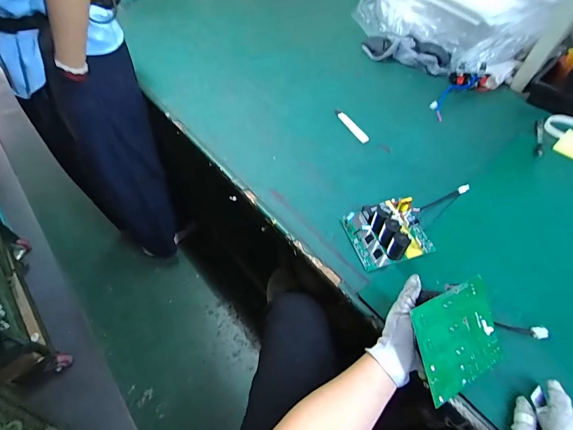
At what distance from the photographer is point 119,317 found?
1211 mm

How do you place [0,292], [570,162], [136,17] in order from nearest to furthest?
[570,162]
[0,292]
[136,17]

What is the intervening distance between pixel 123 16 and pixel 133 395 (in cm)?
133.4

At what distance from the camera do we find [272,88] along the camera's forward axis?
0.922 m

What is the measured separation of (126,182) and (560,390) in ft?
3.579

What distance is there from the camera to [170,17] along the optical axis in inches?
49.37

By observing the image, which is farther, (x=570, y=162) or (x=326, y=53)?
(x=326, y=53)

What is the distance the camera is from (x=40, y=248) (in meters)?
1.425

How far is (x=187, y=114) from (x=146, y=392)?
0.938 meters

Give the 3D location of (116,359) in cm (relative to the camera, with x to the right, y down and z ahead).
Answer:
(-61.6, 52.6, 113.0)

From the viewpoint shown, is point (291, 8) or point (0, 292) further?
point (291, 8)

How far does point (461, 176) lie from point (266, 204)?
59.7 centimetres

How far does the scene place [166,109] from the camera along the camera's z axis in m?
0.819

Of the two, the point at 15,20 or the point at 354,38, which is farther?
the point at 354,38

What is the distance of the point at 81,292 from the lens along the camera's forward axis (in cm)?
126.7

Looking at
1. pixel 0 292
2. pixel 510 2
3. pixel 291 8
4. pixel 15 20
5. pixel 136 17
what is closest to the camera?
pixel 15 20

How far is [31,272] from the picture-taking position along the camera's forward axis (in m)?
1.347

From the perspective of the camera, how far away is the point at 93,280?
4.245 ft

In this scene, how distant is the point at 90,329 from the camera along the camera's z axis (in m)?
1.182

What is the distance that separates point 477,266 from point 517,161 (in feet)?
1.155

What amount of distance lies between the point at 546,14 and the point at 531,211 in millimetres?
506

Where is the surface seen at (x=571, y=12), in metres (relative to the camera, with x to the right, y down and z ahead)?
(0.674, -0.479, 0.736)

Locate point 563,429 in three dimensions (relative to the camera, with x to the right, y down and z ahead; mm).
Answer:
(319, 247, 358)
